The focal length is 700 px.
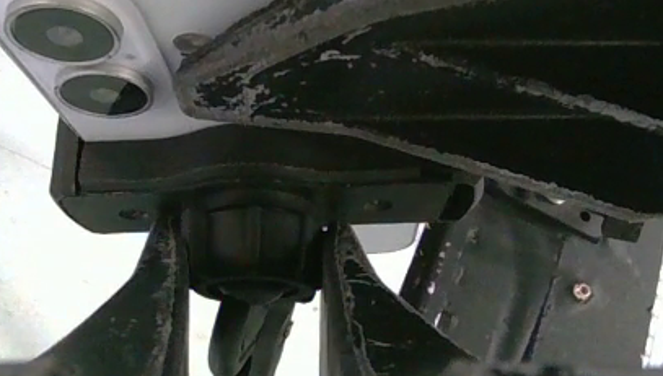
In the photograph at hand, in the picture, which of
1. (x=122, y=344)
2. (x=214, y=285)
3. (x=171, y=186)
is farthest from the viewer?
(x=171, y=186)

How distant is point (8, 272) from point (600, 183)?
288 millimetres

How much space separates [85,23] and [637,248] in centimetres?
37.6

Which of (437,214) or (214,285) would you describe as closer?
(214,285)

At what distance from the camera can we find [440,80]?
10.1 cm

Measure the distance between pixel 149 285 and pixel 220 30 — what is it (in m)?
0.039

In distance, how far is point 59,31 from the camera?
0.308 feet

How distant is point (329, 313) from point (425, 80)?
36 mm

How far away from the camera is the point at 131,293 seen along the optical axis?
100mm

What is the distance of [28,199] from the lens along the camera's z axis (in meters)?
0.335

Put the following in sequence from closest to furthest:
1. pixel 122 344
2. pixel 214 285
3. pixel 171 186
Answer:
pixel 122 344 → pixel 214 285 → pixel 171 186

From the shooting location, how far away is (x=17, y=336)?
0.312 m

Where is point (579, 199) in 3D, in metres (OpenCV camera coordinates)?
(0.039, 0.002, 0.115)

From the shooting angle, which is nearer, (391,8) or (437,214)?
(391,8)

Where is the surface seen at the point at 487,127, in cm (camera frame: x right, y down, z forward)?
(2.4, -1.0, 11.2)

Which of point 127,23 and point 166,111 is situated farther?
point 166,111

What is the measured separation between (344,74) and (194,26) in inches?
0.89

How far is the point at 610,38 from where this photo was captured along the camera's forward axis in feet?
0.311

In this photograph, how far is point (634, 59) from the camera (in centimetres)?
9.5

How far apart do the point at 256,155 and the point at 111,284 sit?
23.1cm

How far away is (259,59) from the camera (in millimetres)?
96

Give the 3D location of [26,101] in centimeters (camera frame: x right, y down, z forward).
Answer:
(-15.9, -4.5, 35.2)

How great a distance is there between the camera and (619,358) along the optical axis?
1.235ft
